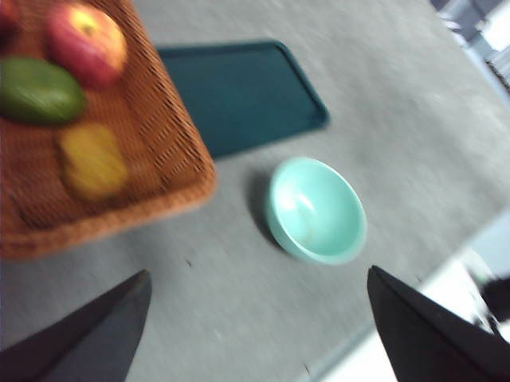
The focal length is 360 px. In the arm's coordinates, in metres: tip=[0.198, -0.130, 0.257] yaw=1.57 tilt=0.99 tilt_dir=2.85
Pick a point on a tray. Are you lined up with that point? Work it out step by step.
Tray: pixel (249, 95)
Going straight down, the gripper lands at: (150, 367)
Offset right in the image ~ 0.075 m
Offset up in the image ~ 0.343 m
Image right, in the arm's axes = (cos(yaw), sin(yaw)) = (cos(1.57), sin(1.57)) = (0.001, 1.000)
Image up, in the arm's axes = (-sin(yaw), cos(yaw)) = (-1.000, 0.001)
Move = offset right * image right + offset up * image up = 0.075 * (0.001, 1.000) + 0.343 * (-1.000, 0.001) = (-0.343, 0.075) m
Target = tip + move = (0.198, -0.130) + (-0.343, 0.075) = (-0.145, -0.055) m
Length of the move = sqrt((-0.343)**2 + 0.075**2) = 0.351 m
Lined up (within 0.02 m)? 0.351 >= 0.02, so no
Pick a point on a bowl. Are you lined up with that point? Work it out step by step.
Bowl: pixel (314, 208)
Going straight down, the gripper lands at: (150, 367)
Offset right in the image ~ 0.176 m
Offset up in the image ~ 0.193 m
Image right, in the arm's axes = (cos(yaw), sin(yaw)) = (cos(1.57), sin(1.57)) = (0.001, 1.000)
Image up, in the arm's axes = (-sin(yaw), cos(yaw)) = (-1.000, 0.001)
Move = offset right * image right + offset up * image up = 0.176 * (0.001, 1.000) + 0.193 * (-1.000, 0.001) = (-0.193, 0.176) m
Target = tip + move = (0.198, -0.130) + (-0.193, 0.176) = (0.005, 0.046) m
Length of the move = sqrt((-0.193)**2 + 0.176**2) = 0.261 m
Lined up (within 0.02 m)? 0.261 >= 0.02, so no
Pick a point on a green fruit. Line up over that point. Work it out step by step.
Green fruit: pixel (40, 93)
Going straight down, the gripper lands at: (150, 367)
Offset right in the image ~ -0.135 m
Offset up in the image ~ 0.195 m
Image right, in the arm's axes = (cos(yaw), sin(yaw)) = (cos(1.57), sin(1.57)) = (0.001, 1.000)
Image up, in the arm's axes = (-sin(yaw), cos(yaw)) = (-1.000, 0.001)
Move = offset right * image right + offset up * image up = -0.135 * (0.001, 1.000) + 0.195 * (-1.000, 0.001) = (-0.195, -0.135) m
Target = tip + move = (0.198, -0.130) + (-0.195, -0.135) = (0.003, -0.265) m
Length of the move = sqrt((-0.195)**2 + (-0.135)**2) = 0.237 m
Lined up to begin with (within 0.02 m)? 0.237 >= 0.02, so no
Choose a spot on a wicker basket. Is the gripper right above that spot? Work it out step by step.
Wicker basket: pixel (169, 161)
Going straight down, the gripper lands at: (150, 367)
Offset right in the image ~ -0.018 m (as if seen from straight overhead; perspective puts the point's pixel right of the landing spot)
Offset up in the image ~ 0.186 m
Image right, in the arm's axes = (cos(yaw), sin(yaw)) = (cos(1.57), sin(1.57)) = (0.001, 1.000)
Image up, in the arm's axes = (-sin(yaw), cos(yaw)) = (-1.000, 0.001)
Move = offset right * image right + offset up * image up = -0.018 * (0.001, 1.000) + 0.186 * (-1.000, 0.001) = (-0.186, -0.018) m
Target = tip + move = (0.198, -0.130) + (-0.186, -0.018) = (0.012, -0.148) m
Length of the move = sqrt((-0.186)**2 + (-0.018)**2) = 0.187 m
Lined up (within 0.02 m)? 0.187 >= 0.02, so no
